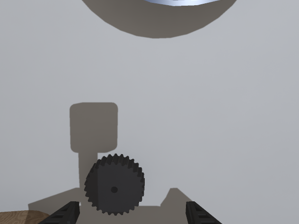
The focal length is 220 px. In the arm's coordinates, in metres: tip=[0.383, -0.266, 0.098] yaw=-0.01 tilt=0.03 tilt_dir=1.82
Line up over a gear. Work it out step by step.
Gear: pixel (118, 177)
Going straight down, the gripper lands at: (134, 188)
Offset right in the image ~ -0.014 m
Offset up in the image ~ 0.011 m
Image right, in the arm's axes = (cos(yaw), sin(yaw)) = (cos(-0.01), sin(-0.01)) = (1.000, -0.010)
Image up, in the arm's axes = (-sin(yaw), cos(yaw)) = (0.010, 1.000)
Move = offset right * image right + offset up * image up = -0.014 * (1.000, -0.010) + 0.011 * (0.010, 1.000) = (-0.014, 0.011) m
Goal = tip + move = (0.383, -0.266) + (-0.014, 0.011) = (0.369, -0.255) m
Distance to move = sqrt((-0.014)**2 + 0.011**2) = 0.018 m
Lined up to begin with (within 0.02 m)? 0.018 < 0.02, so yes
